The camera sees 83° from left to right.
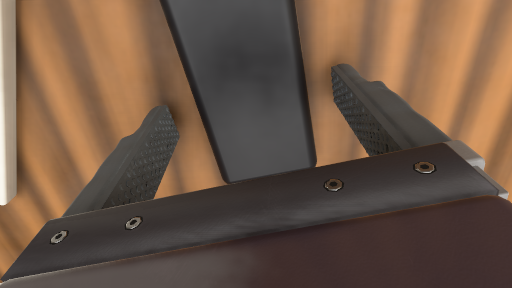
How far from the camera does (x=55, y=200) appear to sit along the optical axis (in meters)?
0.233

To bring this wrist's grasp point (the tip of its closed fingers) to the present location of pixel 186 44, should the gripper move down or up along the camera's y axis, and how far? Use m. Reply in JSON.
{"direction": "up", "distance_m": 0.029}

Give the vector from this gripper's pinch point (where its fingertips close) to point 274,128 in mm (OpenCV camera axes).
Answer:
(15, 16, 2)

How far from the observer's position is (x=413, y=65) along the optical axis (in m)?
0.181

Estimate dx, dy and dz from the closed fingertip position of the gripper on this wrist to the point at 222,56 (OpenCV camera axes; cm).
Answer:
(-1.5, -2.3, -2.2)

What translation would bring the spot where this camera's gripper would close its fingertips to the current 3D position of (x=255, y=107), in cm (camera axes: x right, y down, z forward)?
(0.3, 0.3, -0.6)

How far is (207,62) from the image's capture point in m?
0.164

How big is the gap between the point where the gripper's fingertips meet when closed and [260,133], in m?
0.020

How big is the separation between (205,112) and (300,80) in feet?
0.198

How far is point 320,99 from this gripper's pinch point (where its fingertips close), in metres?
0.046

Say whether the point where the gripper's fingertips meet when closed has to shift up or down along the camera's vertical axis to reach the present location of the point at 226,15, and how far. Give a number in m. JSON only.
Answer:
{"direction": "up", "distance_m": 0.041}

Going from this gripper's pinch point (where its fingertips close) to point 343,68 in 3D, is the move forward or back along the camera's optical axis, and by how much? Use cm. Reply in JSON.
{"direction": "back", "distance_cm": 2.1}

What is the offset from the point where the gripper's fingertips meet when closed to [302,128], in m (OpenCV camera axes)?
(0.033, 0.016, 0.002)

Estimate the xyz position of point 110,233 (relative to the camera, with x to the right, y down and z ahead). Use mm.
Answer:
(-36, 22, 72)

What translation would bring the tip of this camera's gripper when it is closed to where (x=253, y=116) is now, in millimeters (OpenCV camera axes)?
(2, 8, -3)

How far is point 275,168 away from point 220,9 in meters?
0.105

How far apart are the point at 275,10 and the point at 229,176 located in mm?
110

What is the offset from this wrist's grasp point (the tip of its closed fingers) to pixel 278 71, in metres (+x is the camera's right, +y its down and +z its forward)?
(0.016, -0.016, -0.017)

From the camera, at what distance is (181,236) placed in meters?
0.066

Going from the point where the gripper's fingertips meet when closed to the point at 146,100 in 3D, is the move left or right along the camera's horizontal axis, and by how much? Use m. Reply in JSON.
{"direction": "left", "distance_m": 0.068}
